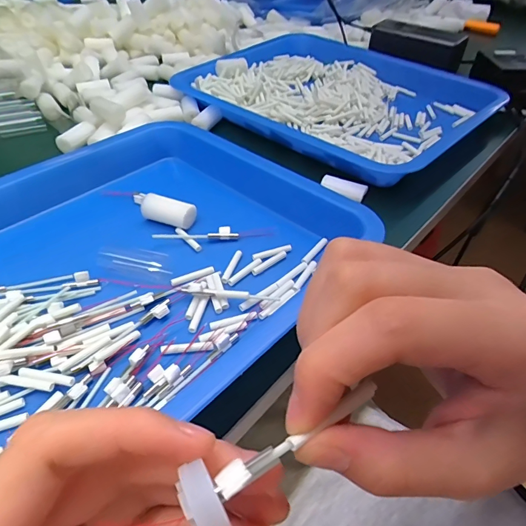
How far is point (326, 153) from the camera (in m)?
0.460
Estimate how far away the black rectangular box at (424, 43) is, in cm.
56.8
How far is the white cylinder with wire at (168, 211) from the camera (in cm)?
31.7
